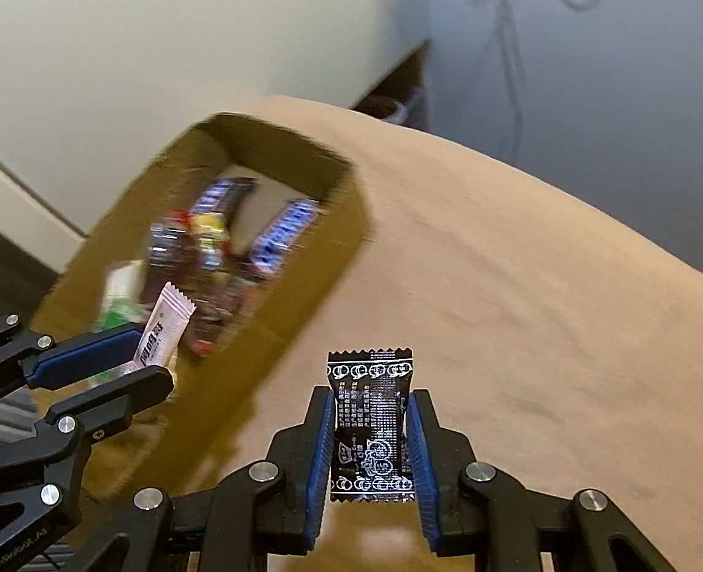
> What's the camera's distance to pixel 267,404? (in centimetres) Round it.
23
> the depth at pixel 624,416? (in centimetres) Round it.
18
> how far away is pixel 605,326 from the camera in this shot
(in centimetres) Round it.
20
